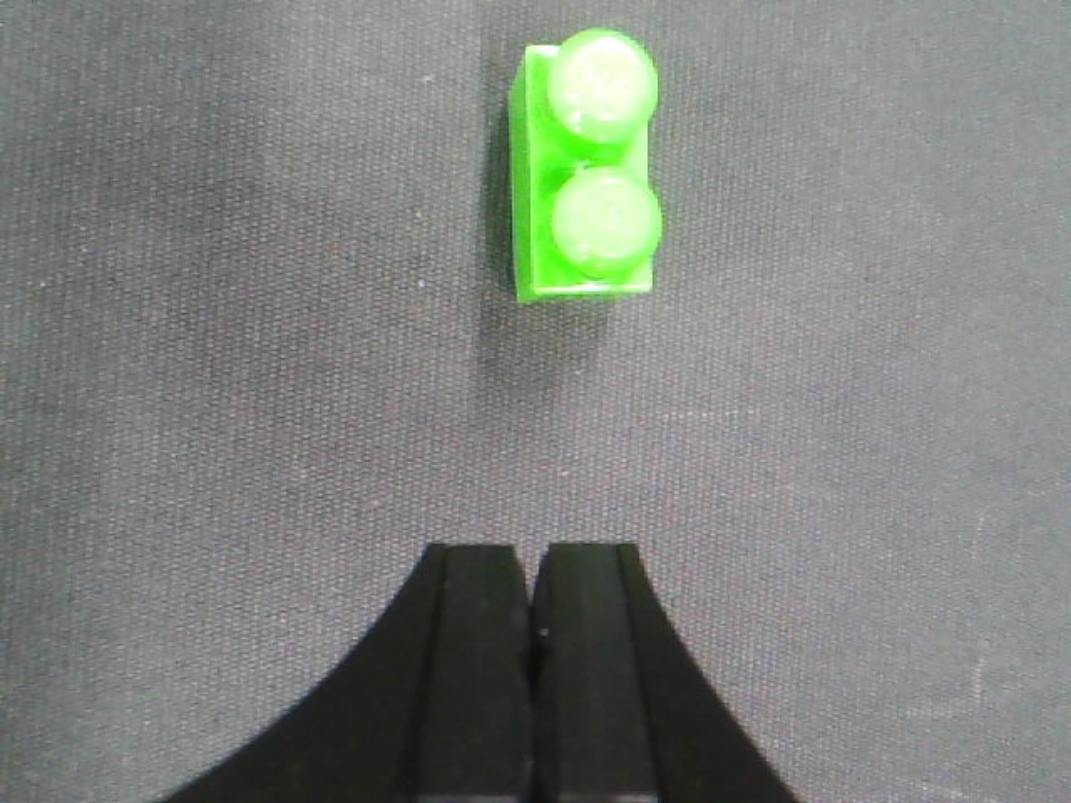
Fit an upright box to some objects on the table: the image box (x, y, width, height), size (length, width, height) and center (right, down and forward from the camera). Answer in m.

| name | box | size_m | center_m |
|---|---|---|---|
| green toy brick | [510, 28, 153, 275] | [0.063, 0.032, 0.054] | [0.011, -0.059, 0.220] |

